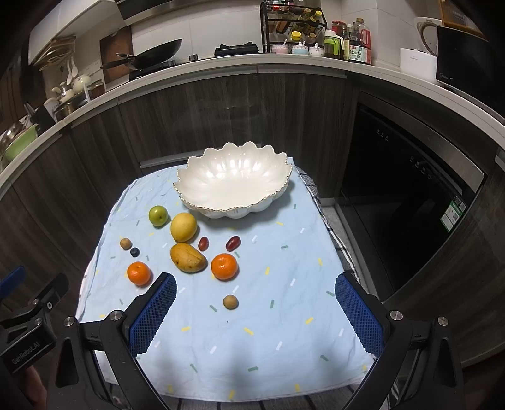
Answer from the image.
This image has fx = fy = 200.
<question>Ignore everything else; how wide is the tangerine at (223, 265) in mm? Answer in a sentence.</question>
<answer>The tangerine at (223, 265) measures 46 mm across.</answer>
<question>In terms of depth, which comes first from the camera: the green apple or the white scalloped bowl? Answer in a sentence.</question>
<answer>Between the green apple and the white scalloped bowl, the one closer to the camera is the green apple.</answer>
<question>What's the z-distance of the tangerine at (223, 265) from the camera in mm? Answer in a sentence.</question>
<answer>Judging by eye, the tangerine at (223, 265) is 311 mm from the camera.</answer>
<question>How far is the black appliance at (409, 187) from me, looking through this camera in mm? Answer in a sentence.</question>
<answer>The black appliance at (409, 187) appears at a camera distance of 444 mm.</answer>
